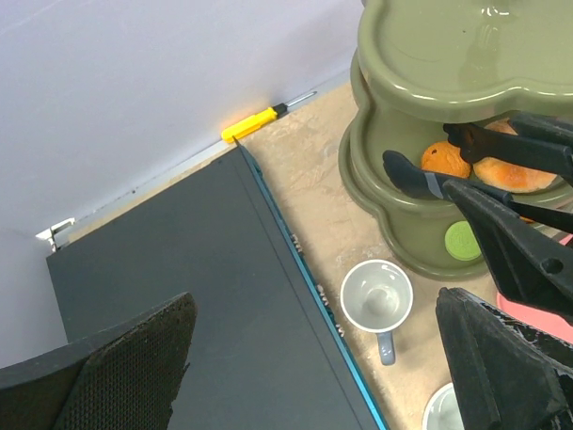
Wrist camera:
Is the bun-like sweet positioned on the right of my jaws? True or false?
True
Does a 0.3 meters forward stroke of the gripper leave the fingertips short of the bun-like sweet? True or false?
False
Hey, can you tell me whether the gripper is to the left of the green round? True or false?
True
